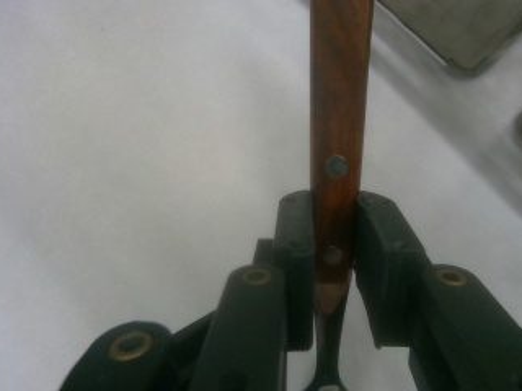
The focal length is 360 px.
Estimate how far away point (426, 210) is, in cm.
15.0
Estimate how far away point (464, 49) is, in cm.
14.4
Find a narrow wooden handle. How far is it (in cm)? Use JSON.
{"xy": [340, 17], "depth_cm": 7.1}
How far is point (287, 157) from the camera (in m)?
0.155
